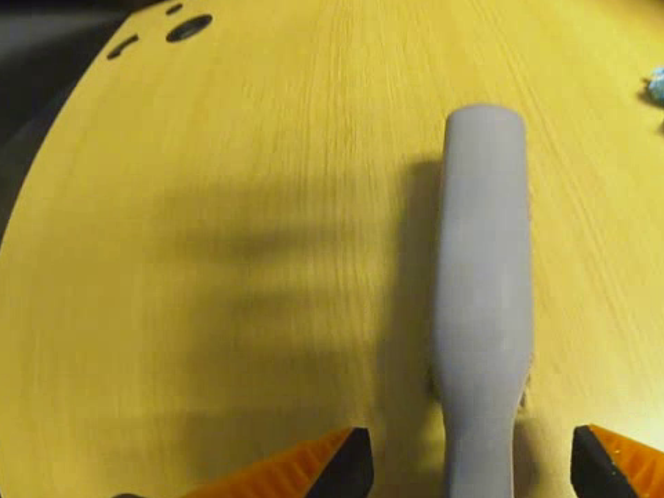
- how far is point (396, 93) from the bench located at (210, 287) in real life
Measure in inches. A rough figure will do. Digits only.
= 7
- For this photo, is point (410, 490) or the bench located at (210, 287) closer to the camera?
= point (410, 490)
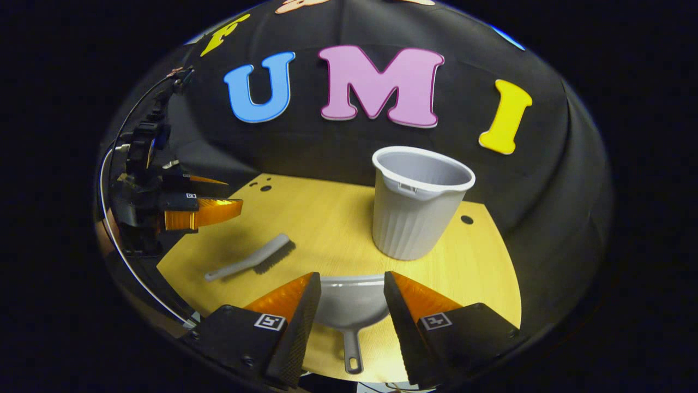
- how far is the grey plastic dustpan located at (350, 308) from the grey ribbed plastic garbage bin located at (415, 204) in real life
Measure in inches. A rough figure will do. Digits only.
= 10
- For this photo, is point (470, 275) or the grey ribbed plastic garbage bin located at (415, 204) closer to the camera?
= grey ribbed plastic garbage bin located at (415, 204)
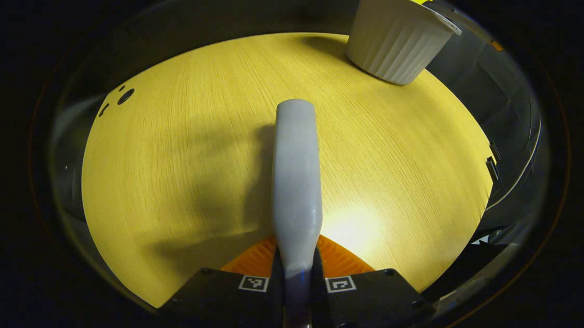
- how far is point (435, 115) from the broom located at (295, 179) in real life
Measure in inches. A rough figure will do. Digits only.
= 14
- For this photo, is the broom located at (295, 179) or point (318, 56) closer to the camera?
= broom located at (295, 179)
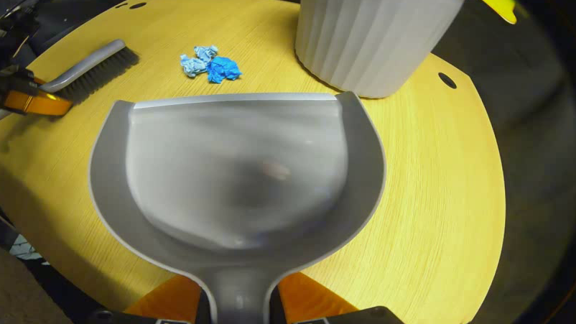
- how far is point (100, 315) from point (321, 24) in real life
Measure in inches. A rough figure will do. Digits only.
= 13
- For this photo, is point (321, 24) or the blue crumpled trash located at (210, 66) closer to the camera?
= point (321, 24)
